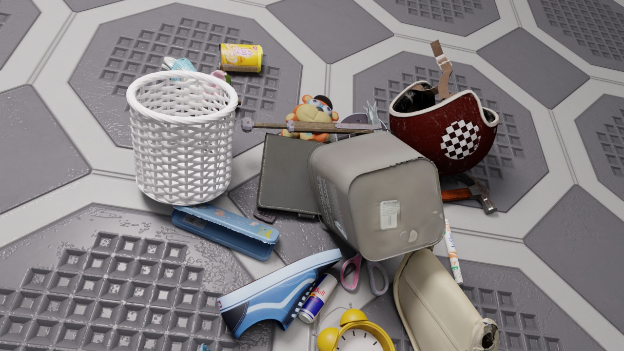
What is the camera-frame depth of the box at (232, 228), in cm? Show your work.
Edge pixels: (173, 207), (274, 247)
True size across the line of sight ≈ 20.7 cm
Size in the image = √((274 − 173)² + (247 − 207)²) = 109 px
Focal length ≈ 450 px
Depth = focal length × true size ÷ size in the image = 450 × 20.7 ÷ 109 = 85.5 cm
